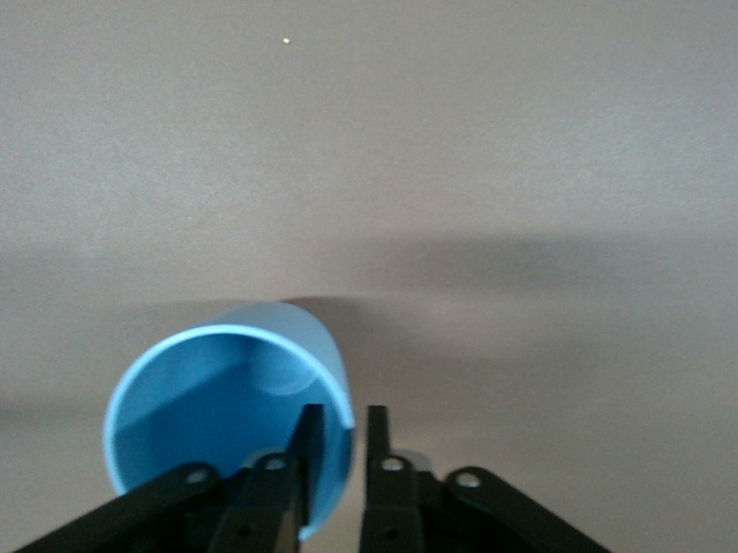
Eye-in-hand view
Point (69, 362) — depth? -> 9.3 in
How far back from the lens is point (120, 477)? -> 5.4 in
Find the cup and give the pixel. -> (196, 403)
